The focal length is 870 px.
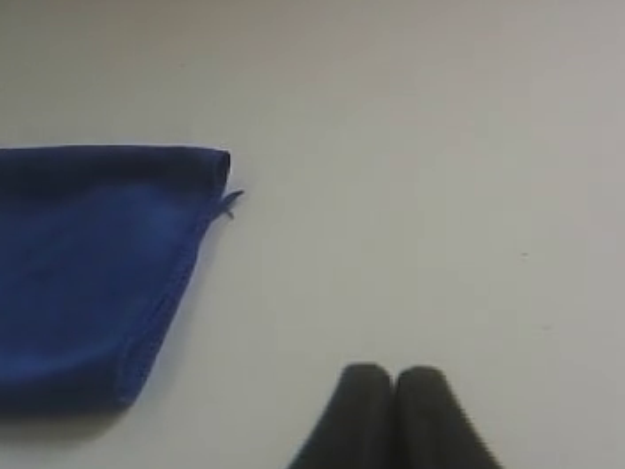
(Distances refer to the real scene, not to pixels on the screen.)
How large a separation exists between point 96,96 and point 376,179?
0.222m

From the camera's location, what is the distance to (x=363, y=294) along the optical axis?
38.2 cm

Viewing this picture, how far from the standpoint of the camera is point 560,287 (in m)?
0.367

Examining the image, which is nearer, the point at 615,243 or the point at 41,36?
the point at 615,243

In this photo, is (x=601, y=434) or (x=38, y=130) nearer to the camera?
(x=601, y=434)

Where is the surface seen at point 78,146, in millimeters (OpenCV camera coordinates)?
(-125, -48, 483)

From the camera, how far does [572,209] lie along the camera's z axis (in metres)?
0.408

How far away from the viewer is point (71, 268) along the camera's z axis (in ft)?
1.357

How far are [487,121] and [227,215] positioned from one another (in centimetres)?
15.7

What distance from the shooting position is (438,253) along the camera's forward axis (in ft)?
1.301

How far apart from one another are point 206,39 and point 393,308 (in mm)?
331

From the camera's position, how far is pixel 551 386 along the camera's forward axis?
32.3cm

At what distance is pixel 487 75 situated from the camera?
530 mm

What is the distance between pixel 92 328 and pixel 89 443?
5.5cm

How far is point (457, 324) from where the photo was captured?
0.358 meters

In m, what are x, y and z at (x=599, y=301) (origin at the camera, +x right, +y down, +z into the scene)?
(0.119, 0.028, 0.356)

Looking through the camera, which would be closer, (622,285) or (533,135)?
(622,285)

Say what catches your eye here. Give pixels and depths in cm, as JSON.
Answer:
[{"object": "blue towel", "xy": [2, 275], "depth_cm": 41.8}]
